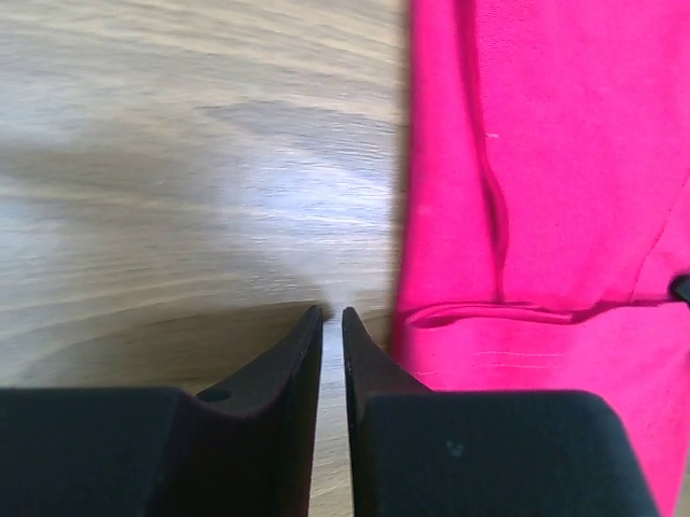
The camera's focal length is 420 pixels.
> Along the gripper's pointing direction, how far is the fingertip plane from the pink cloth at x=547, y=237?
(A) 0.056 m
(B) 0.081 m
(A) 0.056 m
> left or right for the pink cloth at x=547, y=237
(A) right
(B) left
(A) right
